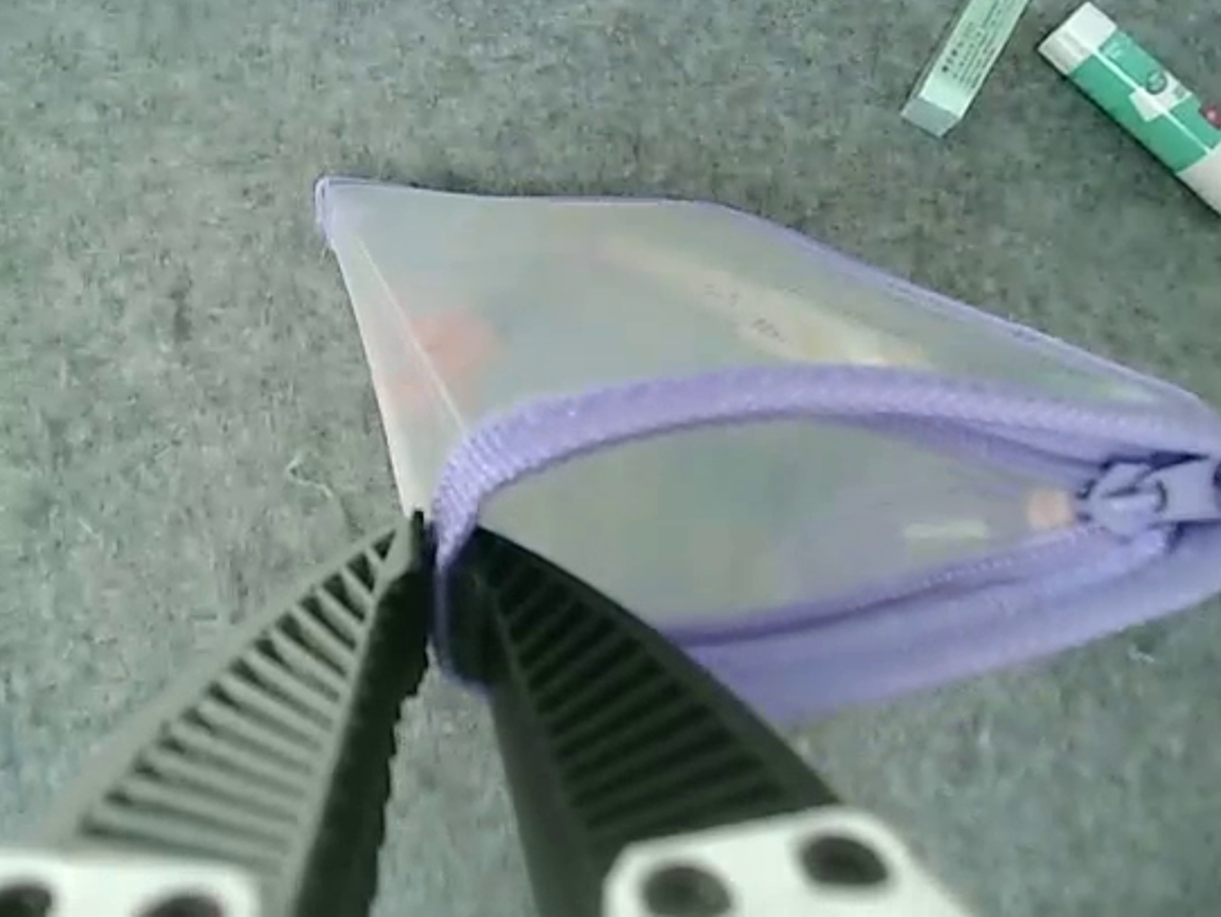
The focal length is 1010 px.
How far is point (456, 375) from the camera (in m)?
0.291
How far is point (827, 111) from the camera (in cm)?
34.0
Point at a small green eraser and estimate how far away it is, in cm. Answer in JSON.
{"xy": [974, 43], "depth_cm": 33.3}
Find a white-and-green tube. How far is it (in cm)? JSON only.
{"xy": [1145, 73], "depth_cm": 32.8}
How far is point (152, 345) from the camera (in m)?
0.315
